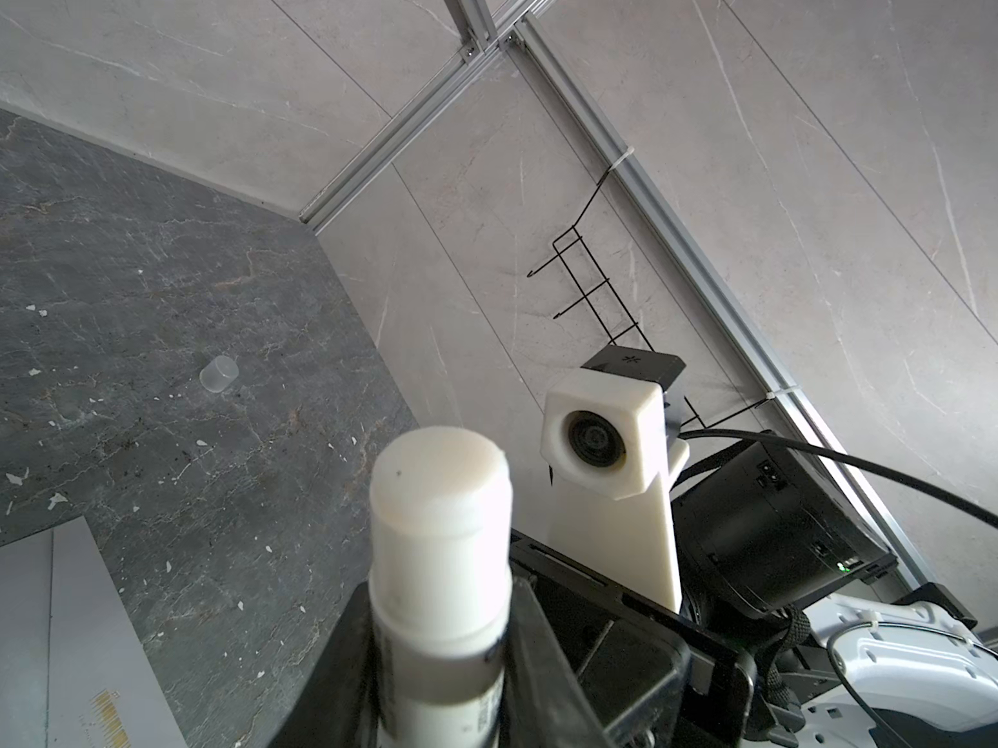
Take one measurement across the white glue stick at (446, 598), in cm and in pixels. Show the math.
Physical size ≈ 2.3 cm
Edges: (369, 598), (510, 598)
Size in the image = 510 − 369 = 141 px
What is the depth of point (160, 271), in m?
0.445
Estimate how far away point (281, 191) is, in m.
0.738
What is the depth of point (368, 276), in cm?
81.9
